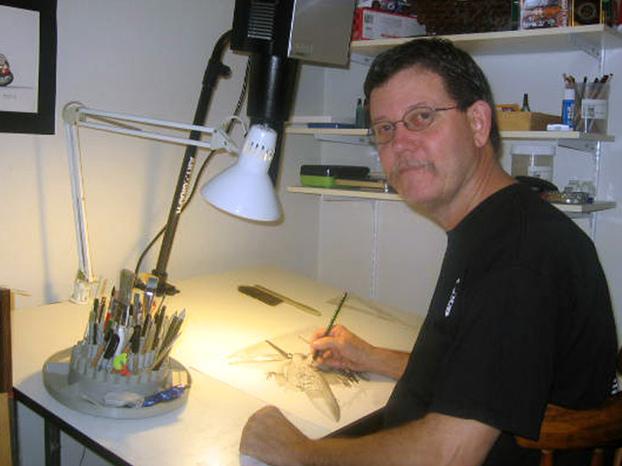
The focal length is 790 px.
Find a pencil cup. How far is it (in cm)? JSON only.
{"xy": [594, 108], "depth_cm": 217.1}
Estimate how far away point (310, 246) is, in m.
2.97
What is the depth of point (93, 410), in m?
1.50
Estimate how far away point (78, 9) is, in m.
2.09
